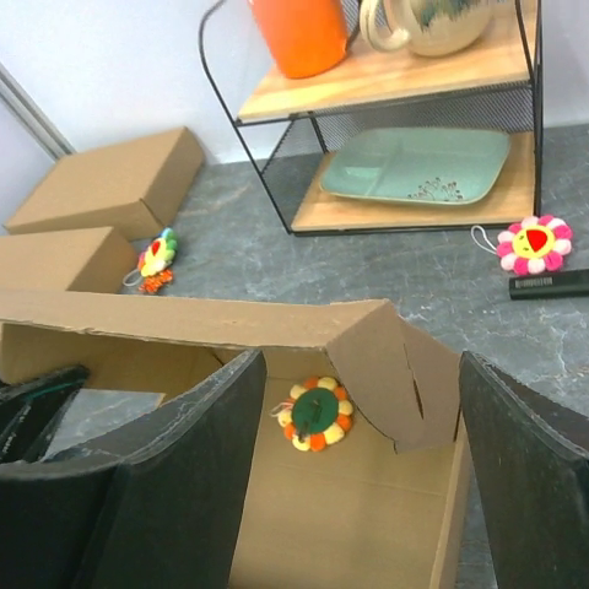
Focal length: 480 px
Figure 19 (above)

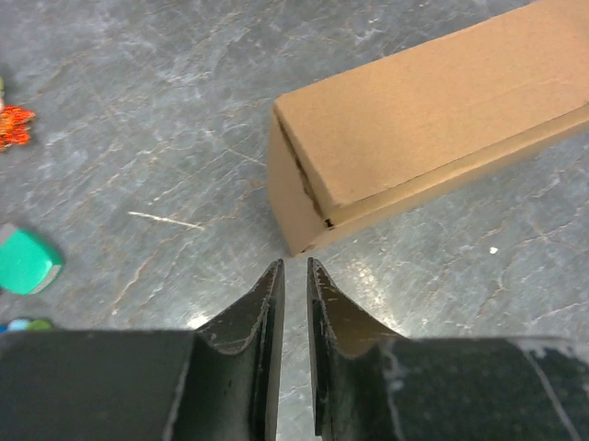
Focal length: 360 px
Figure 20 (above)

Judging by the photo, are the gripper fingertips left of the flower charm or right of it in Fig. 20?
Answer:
right
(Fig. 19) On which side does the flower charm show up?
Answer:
right
